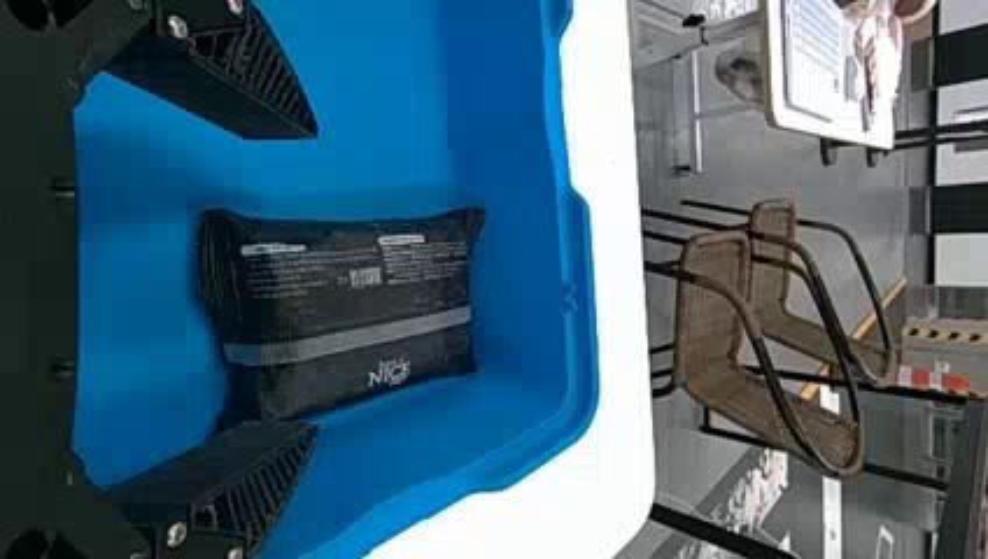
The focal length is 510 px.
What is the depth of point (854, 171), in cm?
427.2
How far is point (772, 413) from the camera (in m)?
1.234
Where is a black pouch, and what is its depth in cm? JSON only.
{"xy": [334, 296], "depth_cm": 20.2}
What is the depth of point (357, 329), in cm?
21.0
